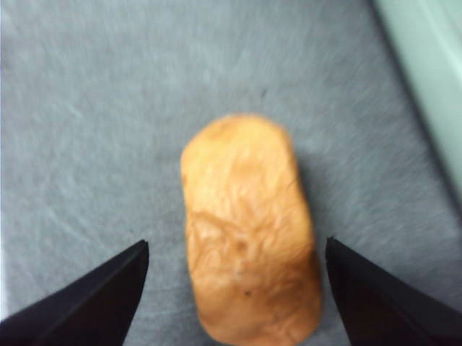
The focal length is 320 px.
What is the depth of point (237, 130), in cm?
12.6
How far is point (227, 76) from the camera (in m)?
0.18
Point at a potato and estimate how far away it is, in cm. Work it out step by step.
Pixel: (253, 259)
Endpoints: (186, 240), (311, 223)
Apparent size = sqrt((311 - 186)^2 + (240 - 223)^2) = 126 px
Actual size: about 4.5 cm
Depth = focal length * actual size / apparent size = 320 * 4.5 / 126 = 11.4 cm
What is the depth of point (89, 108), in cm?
17.3
